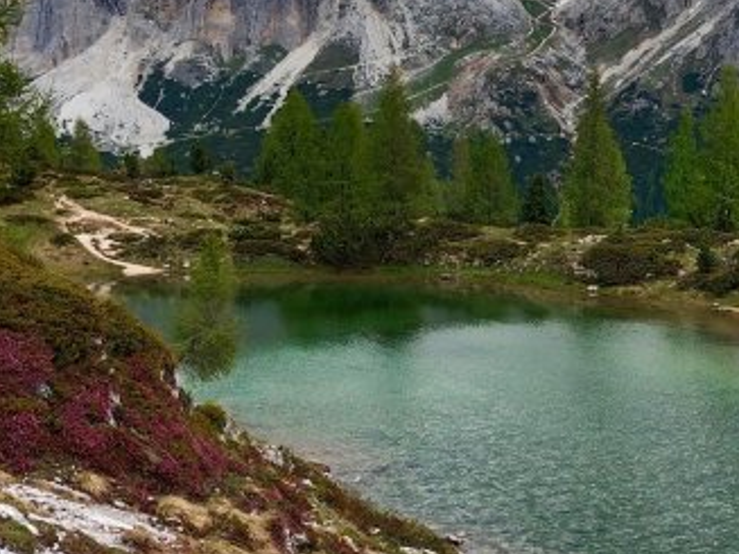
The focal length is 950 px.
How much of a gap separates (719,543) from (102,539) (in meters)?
22.1

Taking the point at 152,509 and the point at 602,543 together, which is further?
the point at 602,543

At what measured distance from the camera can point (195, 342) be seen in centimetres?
5257

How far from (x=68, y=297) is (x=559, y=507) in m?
19.9

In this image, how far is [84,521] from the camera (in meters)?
22.1

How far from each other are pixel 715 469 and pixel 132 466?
26594 mm

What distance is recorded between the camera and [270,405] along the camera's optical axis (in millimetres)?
55674

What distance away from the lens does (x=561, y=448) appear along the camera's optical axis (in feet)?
149

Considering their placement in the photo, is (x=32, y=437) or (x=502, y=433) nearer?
(x=32, y=437)

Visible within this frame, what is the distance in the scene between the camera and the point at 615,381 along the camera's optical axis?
196 ft

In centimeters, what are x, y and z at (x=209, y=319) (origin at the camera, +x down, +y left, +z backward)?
(215, 803, -5360)

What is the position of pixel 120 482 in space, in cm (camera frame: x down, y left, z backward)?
(504, 589, -2594)

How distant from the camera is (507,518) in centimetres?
3729

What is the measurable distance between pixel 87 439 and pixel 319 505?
7.82 metres

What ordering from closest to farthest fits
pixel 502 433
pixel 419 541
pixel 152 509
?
1. pixel 152 509
2. pixel 419 541
3. pixel 502 433

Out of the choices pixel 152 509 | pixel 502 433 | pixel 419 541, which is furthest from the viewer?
pixel 502 433

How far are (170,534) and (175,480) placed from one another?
3.43 metres

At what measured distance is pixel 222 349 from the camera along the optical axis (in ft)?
171

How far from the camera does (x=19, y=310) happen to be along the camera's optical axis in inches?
1140

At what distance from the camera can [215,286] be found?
52358mm

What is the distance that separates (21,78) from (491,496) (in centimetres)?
2563

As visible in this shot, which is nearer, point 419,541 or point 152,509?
point 152,509

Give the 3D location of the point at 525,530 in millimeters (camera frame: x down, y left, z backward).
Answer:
(9485, -6021, -36108)
